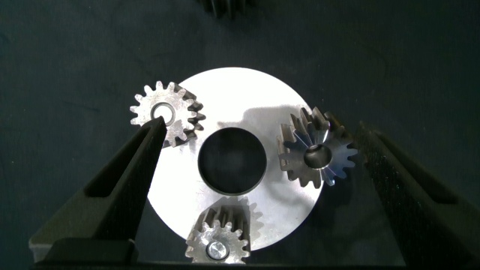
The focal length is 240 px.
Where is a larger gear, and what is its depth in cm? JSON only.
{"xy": [313, 151], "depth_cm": 13.5}
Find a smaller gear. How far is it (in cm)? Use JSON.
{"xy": [219, 239], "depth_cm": 15.5}
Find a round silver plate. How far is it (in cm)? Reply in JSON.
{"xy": [249, 101], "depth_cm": 17.8}
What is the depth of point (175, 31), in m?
0.18
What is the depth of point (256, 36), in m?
0.18
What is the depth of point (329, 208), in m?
0.19
